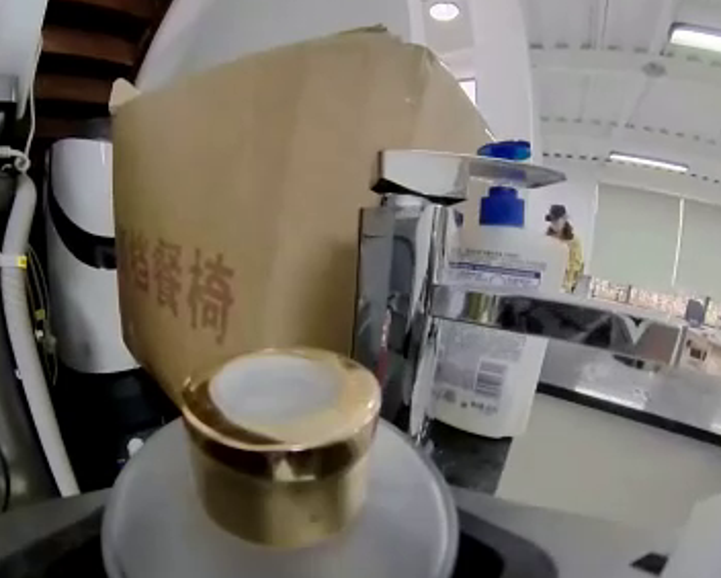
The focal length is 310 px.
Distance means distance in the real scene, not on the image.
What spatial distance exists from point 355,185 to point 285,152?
0.202 feet

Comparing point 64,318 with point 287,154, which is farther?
point 64,318

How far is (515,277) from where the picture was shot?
0.648ft

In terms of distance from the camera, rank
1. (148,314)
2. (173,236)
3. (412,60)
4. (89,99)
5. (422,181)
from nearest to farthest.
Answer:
(422,181) → (412,60) → (173,236) → (148,314) → (89,99)

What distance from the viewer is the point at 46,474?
0.19 m

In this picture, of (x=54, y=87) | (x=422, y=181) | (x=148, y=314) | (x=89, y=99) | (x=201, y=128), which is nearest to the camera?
(x=422, y=181)

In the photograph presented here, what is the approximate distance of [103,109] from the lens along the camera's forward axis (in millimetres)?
1314

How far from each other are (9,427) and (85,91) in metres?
1.96

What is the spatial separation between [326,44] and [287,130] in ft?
0.24

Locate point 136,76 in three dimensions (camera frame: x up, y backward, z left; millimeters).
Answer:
(1271, -1288, 1167)

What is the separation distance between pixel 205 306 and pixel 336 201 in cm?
17.3

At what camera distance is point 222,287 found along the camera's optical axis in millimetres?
272

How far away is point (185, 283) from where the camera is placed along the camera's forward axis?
0.977ft

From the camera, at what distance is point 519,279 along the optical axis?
197 millimetres

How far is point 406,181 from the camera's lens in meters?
0.15

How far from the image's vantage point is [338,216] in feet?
0.74

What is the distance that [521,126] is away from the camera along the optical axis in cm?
135.6

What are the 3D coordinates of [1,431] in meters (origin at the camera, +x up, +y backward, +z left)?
(-0.140, -0.155, 0.355)

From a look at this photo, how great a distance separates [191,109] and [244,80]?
7.9 cm

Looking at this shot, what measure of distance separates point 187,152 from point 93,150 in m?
0.74

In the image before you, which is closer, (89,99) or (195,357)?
(195,357)

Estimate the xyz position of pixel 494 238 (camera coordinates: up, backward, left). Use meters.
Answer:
(0.033, -0.204, -0.087)

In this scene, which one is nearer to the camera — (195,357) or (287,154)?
(287,154)
